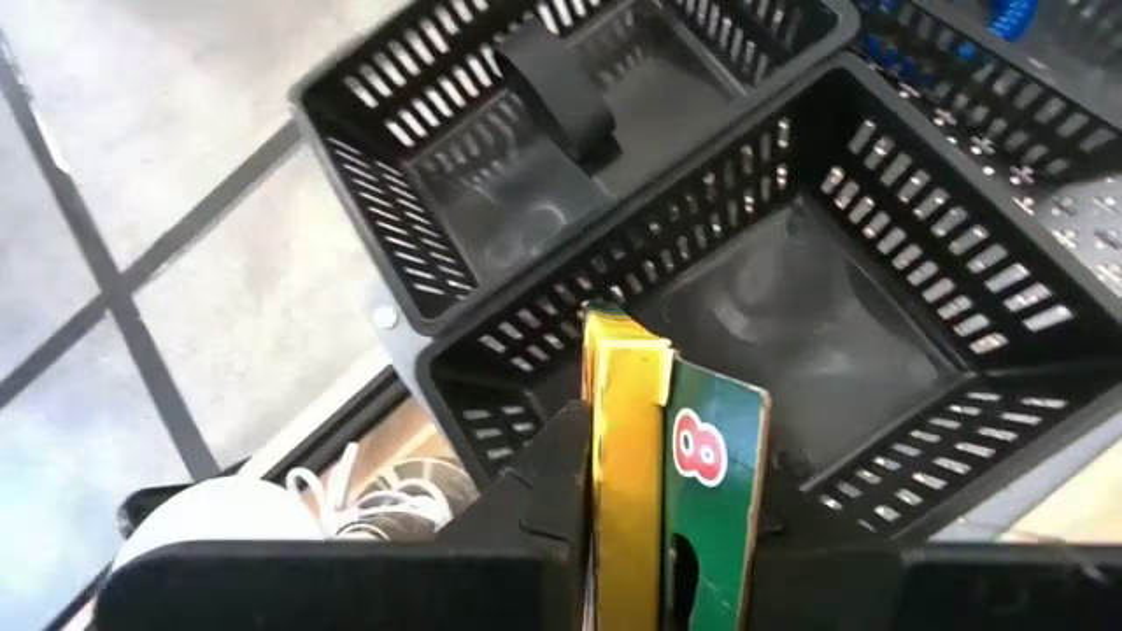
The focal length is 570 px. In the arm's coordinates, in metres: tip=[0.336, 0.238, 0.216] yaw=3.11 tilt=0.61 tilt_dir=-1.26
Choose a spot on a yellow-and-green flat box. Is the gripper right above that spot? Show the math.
Yellow-and-green flat box: pixel (675, 446)
Spot straight below the gripper: (657, 433)
Offset right in the picture ≈ 0.012 m
Offset up in the picture ≈ -0.005 m
Picture right, in the arm's axes = (cos(yaw), sin(yaw)) = (cos(3.11), sin(3.11)) = (-1.000, 0.032)
Picture up, in the arm's axes = (-sin(yaw), cos(yaw)) = (-0.032, -1.000)
Move = offset right × picture right + offset up × picture up = 0.012 × (-1.000, 0.032) + (-0.005) × (-0.032, -1.000) = (-0.012, 0.005) m
New position = tip + move = (0.336, 0.238) + (-0.012, 0.005) = (0.324, 0.243) m
Distance to move = √((-0.012)² + 0.005²) = 0.013 m
Lined up (within 0.02 m)? 0.013 < 0.02, so yes
